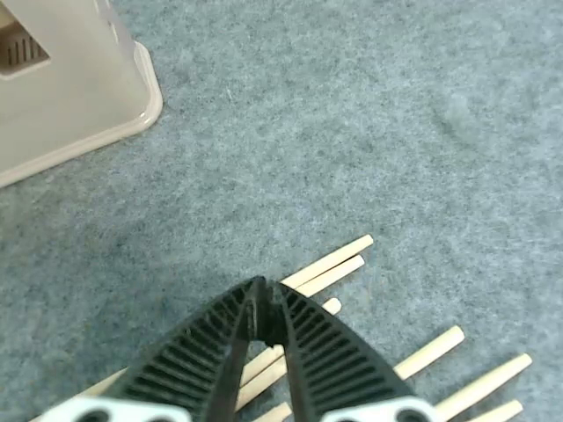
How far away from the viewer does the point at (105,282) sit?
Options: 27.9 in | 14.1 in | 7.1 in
7.1 in
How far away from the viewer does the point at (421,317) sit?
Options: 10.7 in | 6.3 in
6.3 in
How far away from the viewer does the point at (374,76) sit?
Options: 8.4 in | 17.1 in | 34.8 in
8.4 in
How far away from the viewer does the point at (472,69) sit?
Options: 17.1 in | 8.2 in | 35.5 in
8.2 in
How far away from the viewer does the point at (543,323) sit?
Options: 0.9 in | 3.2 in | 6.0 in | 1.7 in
6.0 in
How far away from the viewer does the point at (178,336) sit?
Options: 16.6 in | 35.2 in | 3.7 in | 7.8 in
3.7 in
